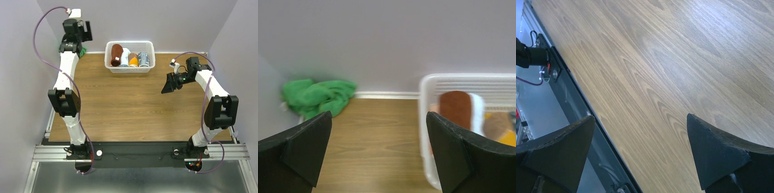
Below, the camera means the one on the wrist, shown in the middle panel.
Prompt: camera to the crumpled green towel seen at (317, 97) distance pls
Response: Approximately 0.457 m.

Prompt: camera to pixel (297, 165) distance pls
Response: Approximately 0.093 m.

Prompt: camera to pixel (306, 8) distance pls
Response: Approximately 0.288 m.

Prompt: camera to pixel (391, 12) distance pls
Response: Approximately 0.290 m.

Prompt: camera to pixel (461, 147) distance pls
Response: Approximately 0.083 m.

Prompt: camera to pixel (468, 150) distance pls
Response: Approximately 0.077 m.

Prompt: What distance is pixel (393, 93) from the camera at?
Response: Depth: 0.545 m.

